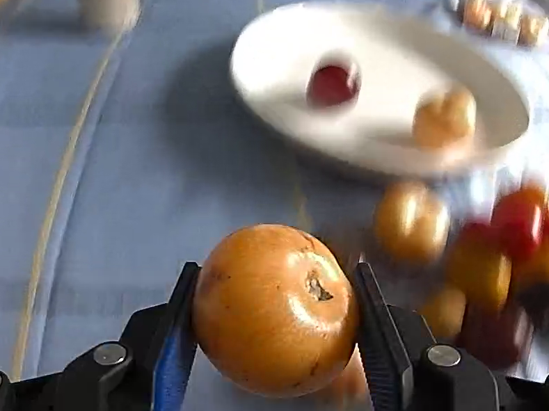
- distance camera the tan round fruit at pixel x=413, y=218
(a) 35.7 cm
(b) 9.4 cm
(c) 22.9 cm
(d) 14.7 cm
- (c) 22.9 cm
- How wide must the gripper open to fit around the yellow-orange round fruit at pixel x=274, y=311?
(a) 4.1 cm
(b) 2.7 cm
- (a) 4.1 cm
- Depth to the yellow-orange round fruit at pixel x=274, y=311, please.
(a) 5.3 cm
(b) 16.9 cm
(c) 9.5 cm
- (c) 9.5 cm
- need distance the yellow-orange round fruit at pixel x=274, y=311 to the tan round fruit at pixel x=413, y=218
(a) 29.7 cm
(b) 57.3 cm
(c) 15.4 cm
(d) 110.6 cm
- (c) 15.4 cm
